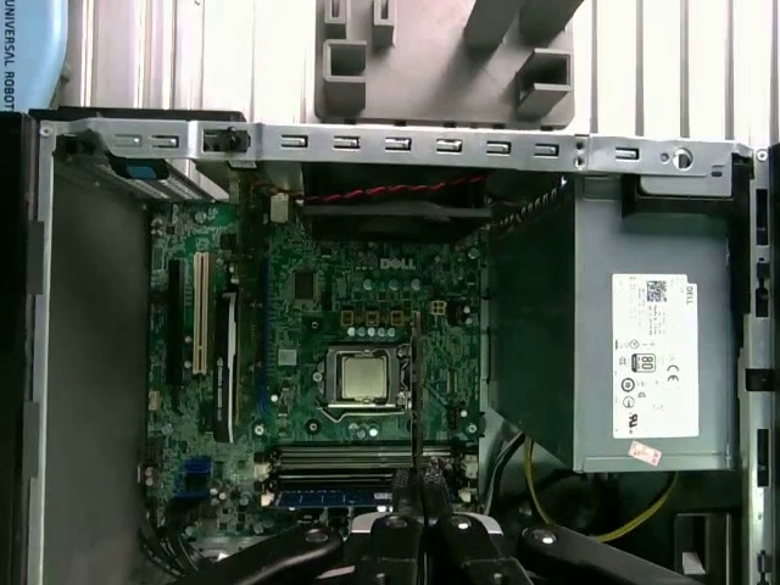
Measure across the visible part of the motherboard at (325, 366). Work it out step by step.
Physical size ~ 24.4 cm
Edges: (149, 362), (479, 370)
Size in pixels = sqrt((479 - 149)**2 + (370 - 362)**2) = 330 px
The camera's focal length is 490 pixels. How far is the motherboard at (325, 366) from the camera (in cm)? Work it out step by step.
Distance from the camera = focal length * physical size / size in pixels = 490 * 24.4 / 330 = 36.2 cm
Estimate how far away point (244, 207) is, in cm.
29.5
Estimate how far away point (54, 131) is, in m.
0.205
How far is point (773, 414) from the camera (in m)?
0.221
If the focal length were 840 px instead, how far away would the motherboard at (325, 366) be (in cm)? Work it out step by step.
Distance from the camera = focal length * physical size / size in pixels = 840 * 24.4 / 330 = 62.1 cm
